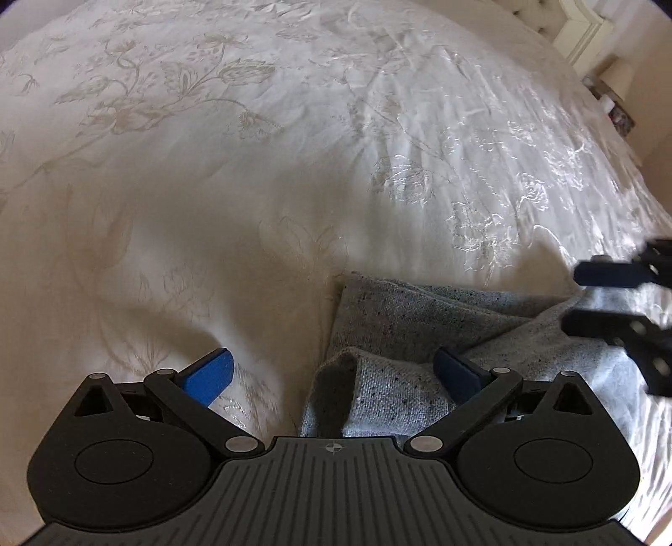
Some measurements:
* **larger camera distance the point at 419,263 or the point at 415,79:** the point at 415,79
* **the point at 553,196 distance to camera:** 29.3 centimeters
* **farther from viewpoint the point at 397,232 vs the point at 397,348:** the point at 397,232
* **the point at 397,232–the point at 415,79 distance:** 24.5 centimeters
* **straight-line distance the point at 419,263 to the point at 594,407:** 14.4 centimeters
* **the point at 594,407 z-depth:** 6.1 centimeters
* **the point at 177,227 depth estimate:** 16.1 centimeters
